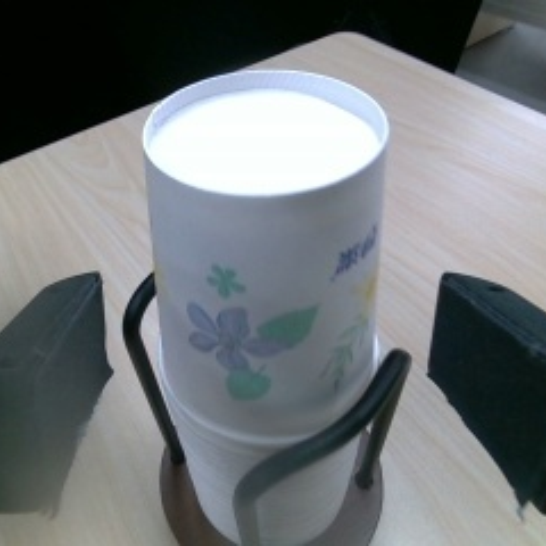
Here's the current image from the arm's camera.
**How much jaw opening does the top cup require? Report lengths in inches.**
To fit around the top cup, the fingers should spread 2.2 inches.

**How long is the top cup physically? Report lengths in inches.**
Tip to tip, the top cup measures about 4.0 inches.

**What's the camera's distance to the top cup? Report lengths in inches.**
The distance from the camera to the top cup comes out to 4.6 inches.

